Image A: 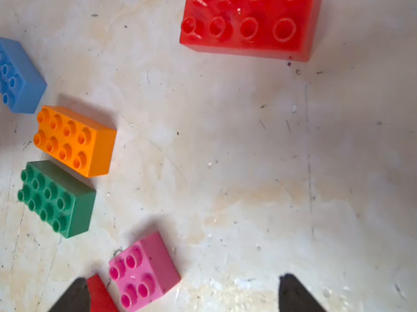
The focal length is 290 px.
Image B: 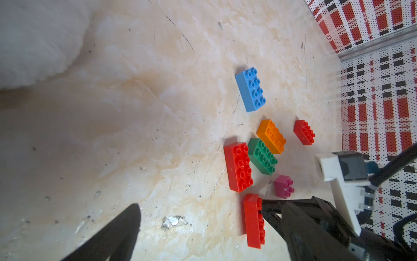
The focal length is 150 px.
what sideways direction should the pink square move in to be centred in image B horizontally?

left

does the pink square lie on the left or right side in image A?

left

